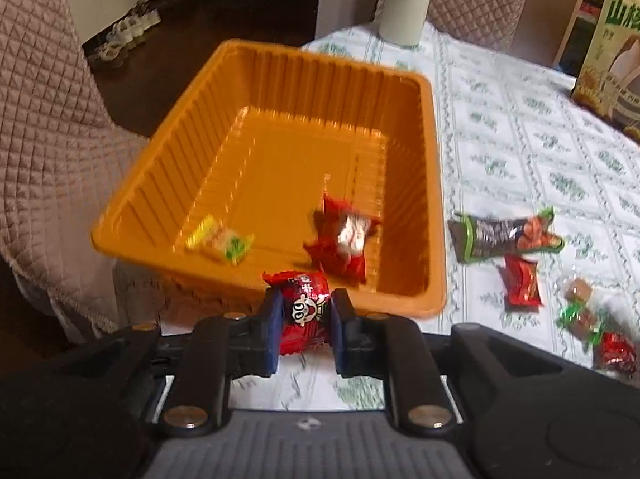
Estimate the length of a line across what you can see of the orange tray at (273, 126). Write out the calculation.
Actual size ≈ 21.3 cm
Edge pixels: (143, 150), (441, 209)
Size in pixels = sqrt((441 - 143)^2 + (209 - 150)^2) = 304 px
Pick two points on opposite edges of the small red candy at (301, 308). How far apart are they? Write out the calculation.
Actual size ≈ 2.8 cm
Edge pixels: (293, 271), (310, 347)
Size in pixels = sqrt((310 - 293)^2 + (347 - 271)^2) = 78 px
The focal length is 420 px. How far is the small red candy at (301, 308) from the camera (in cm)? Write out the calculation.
Depth = focal length * actual size / size in pixels = 420 * 2.8 / 78 = 15.1 cm
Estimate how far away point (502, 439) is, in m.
0.050
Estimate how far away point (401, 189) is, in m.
0.331
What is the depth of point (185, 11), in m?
2.442
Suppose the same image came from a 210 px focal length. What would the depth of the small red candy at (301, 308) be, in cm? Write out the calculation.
Depth = focal length * actual size / size in pixels = 210 * 2.8 / 78 = 7.5 cm
